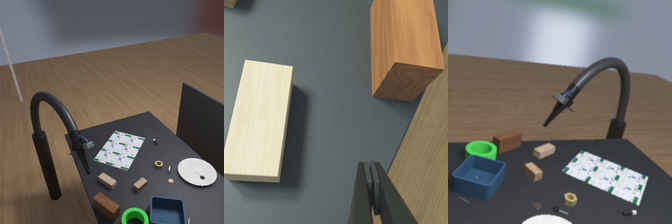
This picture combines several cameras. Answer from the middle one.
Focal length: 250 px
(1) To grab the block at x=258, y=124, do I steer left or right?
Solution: left
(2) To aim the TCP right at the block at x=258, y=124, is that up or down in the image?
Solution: up
